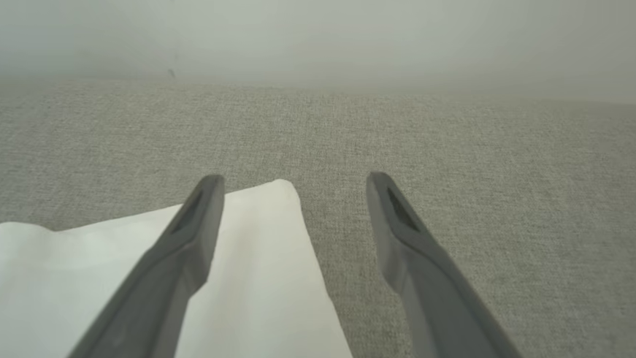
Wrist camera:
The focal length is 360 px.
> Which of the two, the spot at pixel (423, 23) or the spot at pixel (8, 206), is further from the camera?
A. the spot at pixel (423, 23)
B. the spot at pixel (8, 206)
A
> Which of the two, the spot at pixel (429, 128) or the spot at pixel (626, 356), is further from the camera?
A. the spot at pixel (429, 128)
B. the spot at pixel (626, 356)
A
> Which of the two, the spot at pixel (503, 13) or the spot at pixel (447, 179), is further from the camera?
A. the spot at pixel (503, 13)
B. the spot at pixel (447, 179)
A
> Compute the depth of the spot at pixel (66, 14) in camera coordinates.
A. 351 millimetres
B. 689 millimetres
A
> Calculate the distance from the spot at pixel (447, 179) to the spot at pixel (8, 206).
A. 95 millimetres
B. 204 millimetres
B
